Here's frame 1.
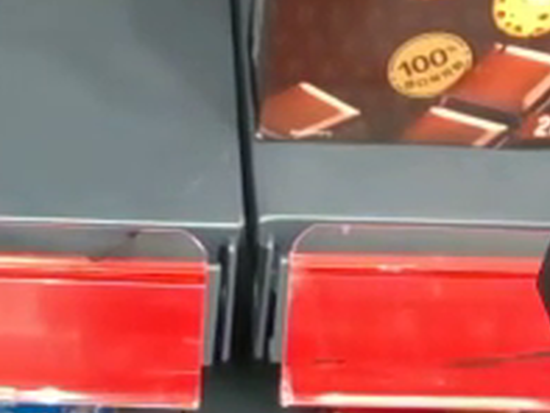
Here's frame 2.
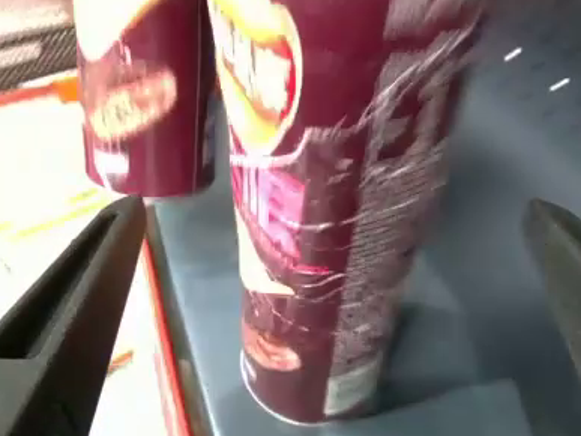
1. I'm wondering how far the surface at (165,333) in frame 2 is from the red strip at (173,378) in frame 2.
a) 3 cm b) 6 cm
a)
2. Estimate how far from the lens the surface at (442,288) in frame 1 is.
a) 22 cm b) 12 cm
a)
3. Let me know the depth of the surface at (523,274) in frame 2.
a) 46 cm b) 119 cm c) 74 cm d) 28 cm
d)
